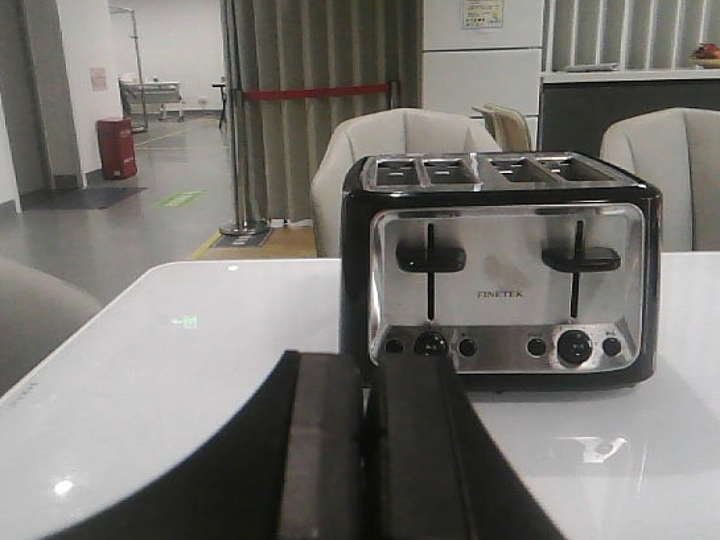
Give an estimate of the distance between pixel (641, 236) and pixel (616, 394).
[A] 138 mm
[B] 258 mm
A
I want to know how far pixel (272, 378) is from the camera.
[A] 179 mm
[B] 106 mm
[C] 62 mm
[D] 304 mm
B
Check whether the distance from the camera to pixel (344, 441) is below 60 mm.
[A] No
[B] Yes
A
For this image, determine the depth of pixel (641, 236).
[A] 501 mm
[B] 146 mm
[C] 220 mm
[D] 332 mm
A
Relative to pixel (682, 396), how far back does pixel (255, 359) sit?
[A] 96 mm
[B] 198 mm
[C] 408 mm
A
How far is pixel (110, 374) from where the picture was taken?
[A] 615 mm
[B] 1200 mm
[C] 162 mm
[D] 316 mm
A
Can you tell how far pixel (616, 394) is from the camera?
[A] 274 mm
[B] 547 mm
B
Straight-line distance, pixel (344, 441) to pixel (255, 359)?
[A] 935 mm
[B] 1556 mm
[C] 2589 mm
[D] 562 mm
D
